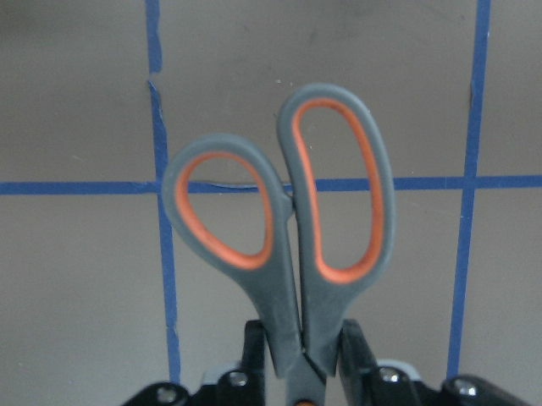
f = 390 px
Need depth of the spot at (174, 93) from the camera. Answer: around 0.293 meters
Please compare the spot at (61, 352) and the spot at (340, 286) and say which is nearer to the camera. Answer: the spot at (340, 286)
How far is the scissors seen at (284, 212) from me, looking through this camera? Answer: around 0.142 meters
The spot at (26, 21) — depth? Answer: around 0.281 meters
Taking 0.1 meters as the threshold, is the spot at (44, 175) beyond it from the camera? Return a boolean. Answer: true
